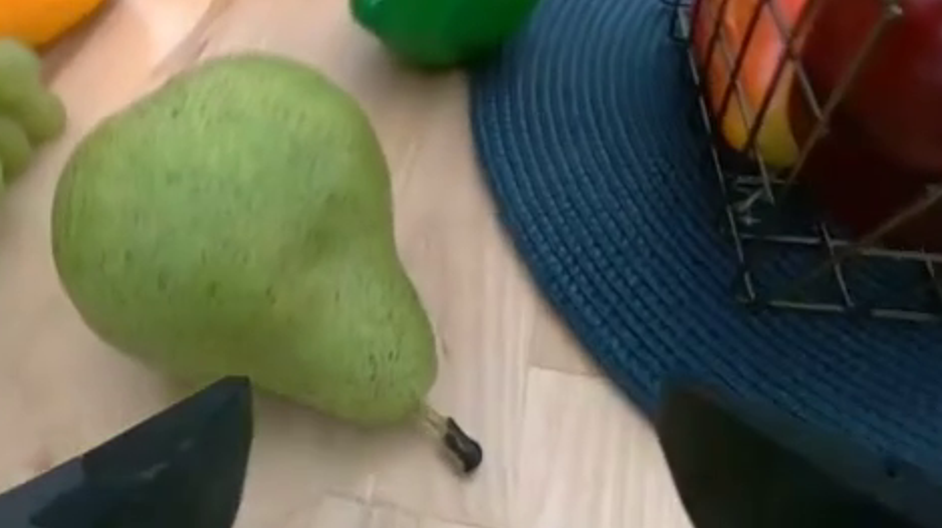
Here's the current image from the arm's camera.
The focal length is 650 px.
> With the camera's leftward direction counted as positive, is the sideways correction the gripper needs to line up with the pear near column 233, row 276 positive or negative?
positive
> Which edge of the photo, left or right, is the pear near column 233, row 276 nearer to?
left
